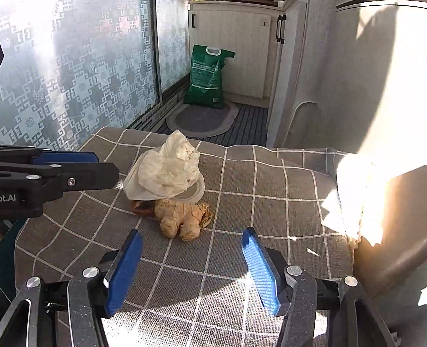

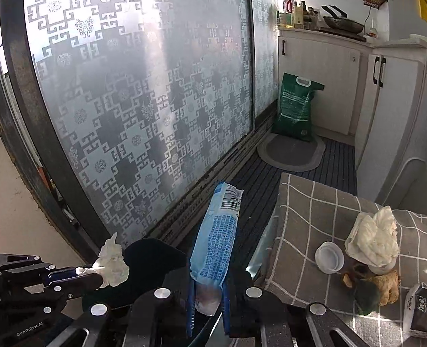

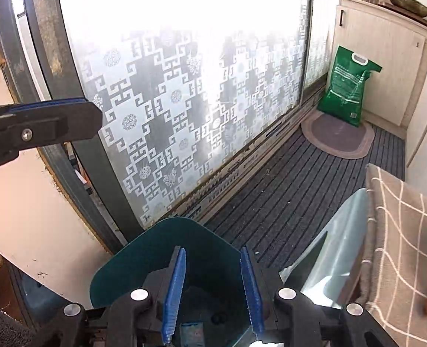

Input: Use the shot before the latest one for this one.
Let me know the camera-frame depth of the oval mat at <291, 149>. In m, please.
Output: 1.179 m
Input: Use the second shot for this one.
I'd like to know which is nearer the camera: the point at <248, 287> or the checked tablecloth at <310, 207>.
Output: the point at <248, 287>
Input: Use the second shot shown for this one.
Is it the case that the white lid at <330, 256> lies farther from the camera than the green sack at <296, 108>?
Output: no
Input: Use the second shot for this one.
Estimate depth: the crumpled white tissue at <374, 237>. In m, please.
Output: 0.158 m
